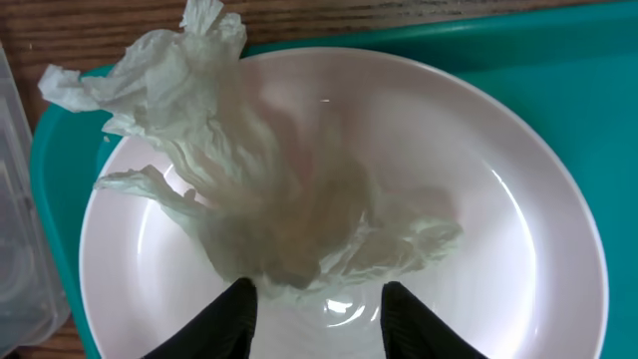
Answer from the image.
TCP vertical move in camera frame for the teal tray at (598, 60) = up
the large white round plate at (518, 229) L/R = right
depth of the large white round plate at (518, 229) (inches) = 4.4
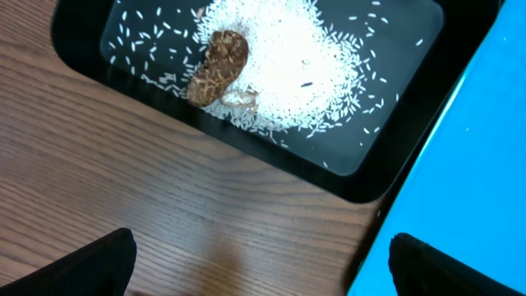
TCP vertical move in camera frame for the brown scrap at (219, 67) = up
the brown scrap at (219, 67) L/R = left
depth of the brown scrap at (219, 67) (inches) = 7.8
